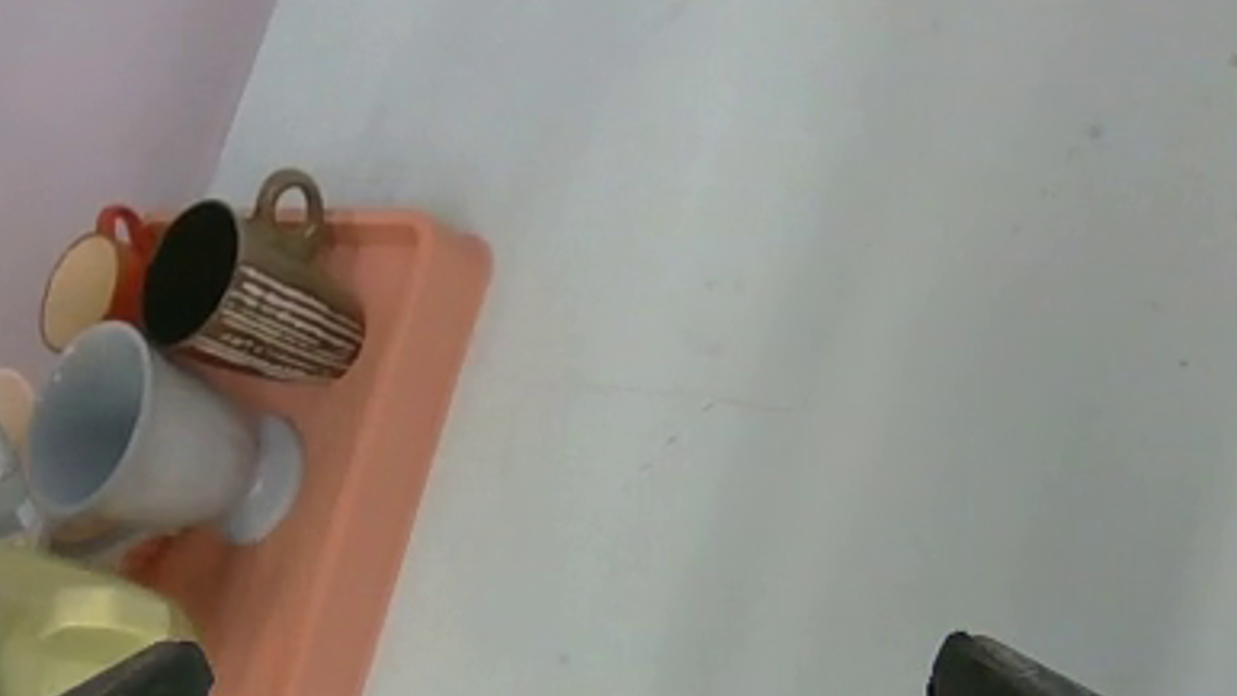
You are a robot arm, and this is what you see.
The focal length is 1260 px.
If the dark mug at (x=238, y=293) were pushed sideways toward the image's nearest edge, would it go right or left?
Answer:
left
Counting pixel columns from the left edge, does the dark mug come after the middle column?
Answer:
no
